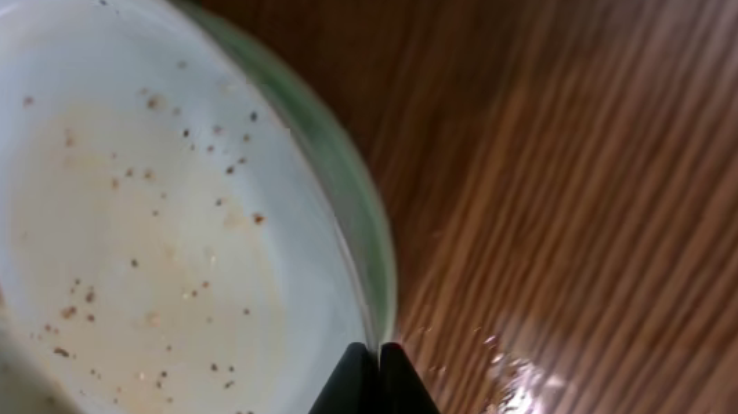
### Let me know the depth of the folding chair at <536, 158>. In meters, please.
This image doesn't seem to have a folding chair in it.

### How far into the scene is the spot at pixel <235, 409>, counting from the camera (meters)?
The depth is 0.184 m.

### Is the top plate at <118, 214> more than 0.2 m from where the picture was taken?
no

